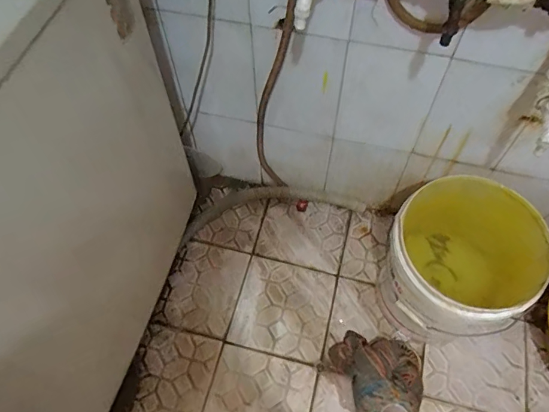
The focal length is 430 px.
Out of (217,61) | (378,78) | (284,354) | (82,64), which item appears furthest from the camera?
(284,354)

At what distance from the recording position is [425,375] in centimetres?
108.6

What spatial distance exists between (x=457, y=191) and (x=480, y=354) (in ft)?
1.406

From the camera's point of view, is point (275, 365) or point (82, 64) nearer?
point (82, 64)

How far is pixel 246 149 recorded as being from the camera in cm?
126.0

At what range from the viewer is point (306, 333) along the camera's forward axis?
3.757 feet

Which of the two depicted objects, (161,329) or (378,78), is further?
(161,329)

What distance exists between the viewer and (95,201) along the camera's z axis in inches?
34.23

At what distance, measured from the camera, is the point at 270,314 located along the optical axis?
1.164 metres

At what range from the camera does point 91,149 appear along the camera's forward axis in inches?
31.70

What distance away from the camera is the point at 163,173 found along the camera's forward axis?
1.091 metres

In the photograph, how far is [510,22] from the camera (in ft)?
2.399

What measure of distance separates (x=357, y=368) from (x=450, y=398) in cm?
24.3

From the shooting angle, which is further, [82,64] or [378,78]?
[378,78]

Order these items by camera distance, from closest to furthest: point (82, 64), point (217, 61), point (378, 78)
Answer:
point (82, 64)
point (378, 78)
point (217, 61)

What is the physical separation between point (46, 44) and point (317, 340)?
35.69 inches

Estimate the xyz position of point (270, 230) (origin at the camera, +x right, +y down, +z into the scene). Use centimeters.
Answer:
(-1.1, 7.4, 130.0)

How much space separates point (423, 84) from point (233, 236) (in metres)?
0.681

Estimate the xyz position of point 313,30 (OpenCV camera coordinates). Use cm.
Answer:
(7.5, -33.9, 84.0)

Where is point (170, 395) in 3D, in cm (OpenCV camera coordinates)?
(-25.6, 46.6, 107.0)

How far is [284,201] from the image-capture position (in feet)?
4.372

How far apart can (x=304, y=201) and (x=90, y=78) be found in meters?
0.749

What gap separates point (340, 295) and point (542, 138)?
25.78 inches
